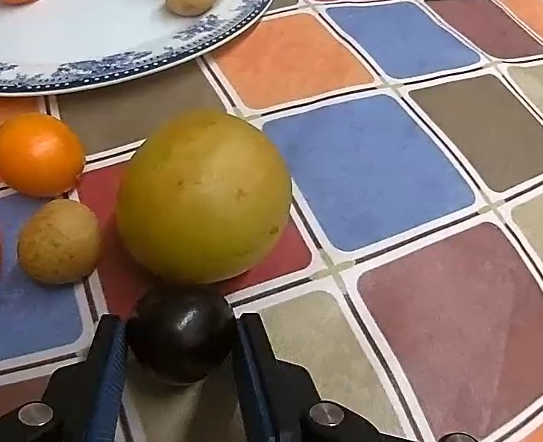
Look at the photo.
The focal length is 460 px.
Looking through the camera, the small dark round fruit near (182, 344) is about 10.5 cm away.
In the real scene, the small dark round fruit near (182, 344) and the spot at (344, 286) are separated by 6.4 cm, point to point.
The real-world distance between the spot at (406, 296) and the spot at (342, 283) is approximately 2.2 cm.
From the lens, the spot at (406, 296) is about 14.9 cm away.
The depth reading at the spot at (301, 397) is 9.0 cm.
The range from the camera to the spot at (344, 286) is 14.9 cm.
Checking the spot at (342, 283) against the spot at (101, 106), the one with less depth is the spot at (342, 283).
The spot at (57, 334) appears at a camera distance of 13.0 cm.
